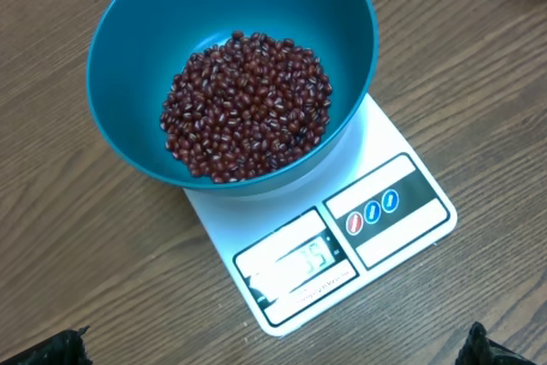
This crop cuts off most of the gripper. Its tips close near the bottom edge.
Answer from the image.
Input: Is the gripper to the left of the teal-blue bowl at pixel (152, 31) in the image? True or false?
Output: false
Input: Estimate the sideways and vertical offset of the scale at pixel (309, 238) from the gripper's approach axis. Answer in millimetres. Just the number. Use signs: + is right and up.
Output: [21, -58]
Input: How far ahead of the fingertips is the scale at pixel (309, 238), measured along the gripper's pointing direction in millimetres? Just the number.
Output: 160
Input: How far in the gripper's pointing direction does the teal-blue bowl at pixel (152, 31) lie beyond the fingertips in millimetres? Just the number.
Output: 218
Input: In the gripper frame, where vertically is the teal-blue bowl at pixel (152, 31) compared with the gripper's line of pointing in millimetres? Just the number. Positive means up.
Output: 70
